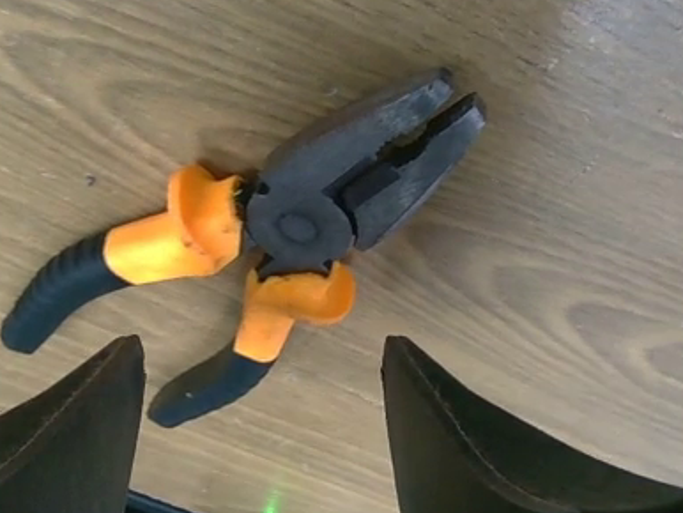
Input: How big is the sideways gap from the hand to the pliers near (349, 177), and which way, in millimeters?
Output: 17 right
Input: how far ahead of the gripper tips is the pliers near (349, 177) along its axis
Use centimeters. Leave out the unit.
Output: 0.9
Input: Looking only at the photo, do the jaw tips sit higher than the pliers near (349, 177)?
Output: no
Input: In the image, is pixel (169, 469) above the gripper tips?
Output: no
